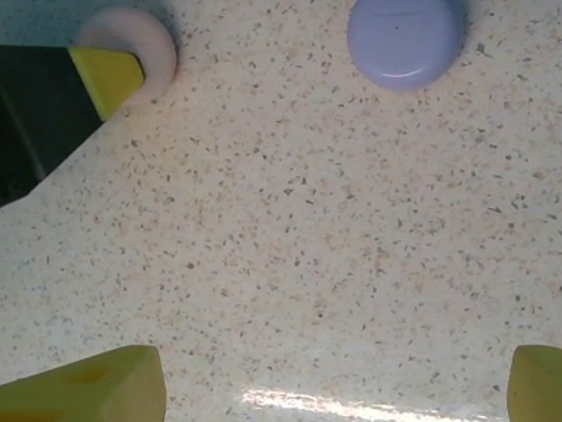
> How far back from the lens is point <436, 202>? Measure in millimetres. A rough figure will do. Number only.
246
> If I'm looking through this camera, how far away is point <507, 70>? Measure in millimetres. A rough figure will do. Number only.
226
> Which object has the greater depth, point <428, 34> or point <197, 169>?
point <197, 169>
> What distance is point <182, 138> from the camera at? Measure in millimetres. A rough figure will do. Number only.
304
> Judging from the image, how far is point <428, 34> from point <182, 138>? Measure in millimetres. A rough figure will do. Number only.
143
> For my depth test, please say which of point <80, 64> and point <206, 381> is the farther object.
point <206, 381>
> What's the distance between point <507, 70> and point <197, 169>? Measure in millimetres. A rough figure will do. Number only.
161
